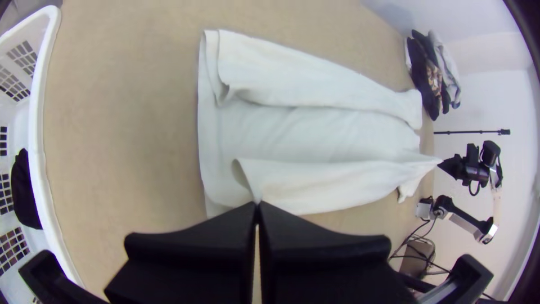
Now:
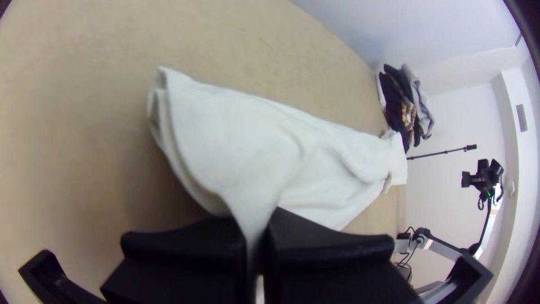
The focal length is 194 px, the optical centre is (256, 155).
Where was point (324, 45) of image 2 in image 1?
[339, 8]
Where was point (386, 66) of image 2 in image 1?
[413, 31]
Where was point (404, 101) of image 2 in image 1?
[428, 63]
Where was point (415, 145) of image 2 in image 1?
[444, 112]
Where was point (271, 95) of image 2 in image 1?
[283, 40]
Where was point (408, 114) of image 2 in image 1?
[434, 78]
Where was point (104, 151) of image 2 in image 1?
[174, 64]
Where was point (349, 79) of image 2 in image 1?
[365, 36]
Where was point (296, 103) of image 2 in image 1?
[304, 46]
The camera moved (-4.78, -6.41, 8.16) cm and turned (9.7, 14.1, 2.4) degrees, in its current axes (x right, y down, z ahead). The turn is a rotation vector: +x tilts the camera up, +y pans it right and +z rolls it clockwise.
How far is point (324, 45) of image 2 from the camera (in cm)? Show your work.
Match in image 1: (339, 8)
Lens distortion: too large to triangulate
Depth by eye ≈ 32.7 cm
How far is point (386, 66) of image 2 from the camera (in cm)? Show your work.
Match in image 1: (413, 31)
Lens distortion: too large to triangulate
Depth by eye ≈ 57.9 cm
